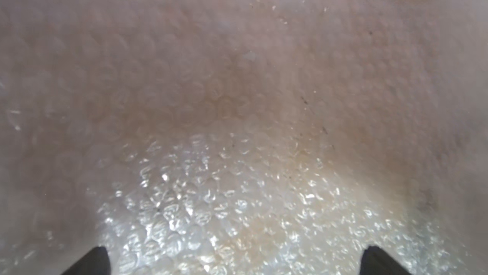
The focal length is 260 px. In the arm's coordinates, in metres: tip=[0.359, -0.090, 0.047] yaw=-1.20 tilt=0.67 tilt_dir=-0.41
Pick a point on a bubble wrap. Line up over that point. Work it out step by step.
Bubble wrap: pixel (219, 198)
Where the gripper would land: (196, 223)
Error right in the image ≈ 0.013 m
Error up in the image ≈ 0.010 m
Image right, in the arm's axes = (cos(yaw), sin(yaw)) = (cos(-1.20), sin(-1.20)) = (0.362, -0.932)
Image up, in the arm's axes = (-sin(yaw), cos(yaw)) = (0.932, 0.362)
Move = error right × image right + error up × image up = 0.013 × (0.362, -0.932) + 0.010 × (0.932, 0.362) = (0.014, -0.008) m
New position = tip + move = (0.359, -0.090) + (0.014, -0.008) = (0.373, -0.098) m
Length of the move = √(0.014² + (-0.008)²) = 0.016 m
Lined up to begin with (within 0.02 m)? 0.016 < 0.02, so yes
